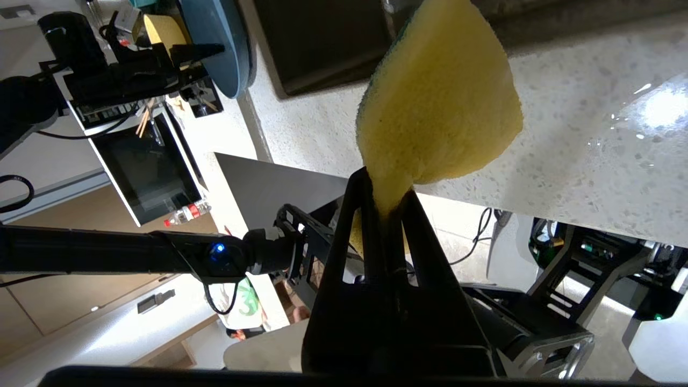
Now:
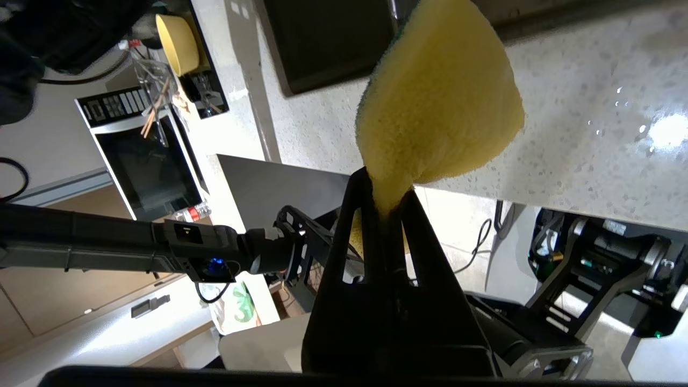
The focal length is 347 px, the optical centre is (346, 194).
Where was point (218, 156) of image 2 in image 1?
[215, 154]
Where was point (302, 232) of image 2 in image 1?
[302, 230]
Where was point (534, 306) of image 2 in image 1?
[535, 294]
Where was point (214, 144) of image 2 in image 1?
[211, 142]
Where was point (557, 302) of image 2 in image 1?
[558, 287]
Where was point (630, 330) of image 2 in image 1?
[630, 312]
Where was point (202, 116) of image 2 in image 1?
[197, 114]
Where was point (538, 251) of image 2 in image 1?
[539, 238]
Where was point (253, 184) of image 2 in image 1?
[253, 182]
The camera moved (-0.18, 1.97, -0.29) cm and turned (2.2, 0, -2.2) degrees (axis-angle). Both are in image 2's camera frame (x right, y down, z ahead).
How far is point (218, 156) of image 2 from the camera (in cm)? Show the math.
Same point in image 1: (215, 154)
Lens distortion: small
With the camera's turn undone = (215, 154) rotated by (-2.2, 0, 2.2) degrees = (217, 162)
Disparity in y = 162 - 156 = 6 px, too small to triangulate
Estimated depth ≈ 114.8 cm
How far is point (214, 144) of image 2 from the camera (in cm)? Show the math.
Same point in image 1: (211, 142)
Lens distortion: small
With the camera's turn undone = (211, 142) rotated by (-2.2, 0, 2.2) degrees = (214, 150)
Disparity in y = 150 - 144 = 6 px, too small to triangulate
Estimated depth ≈ 93.5 cm
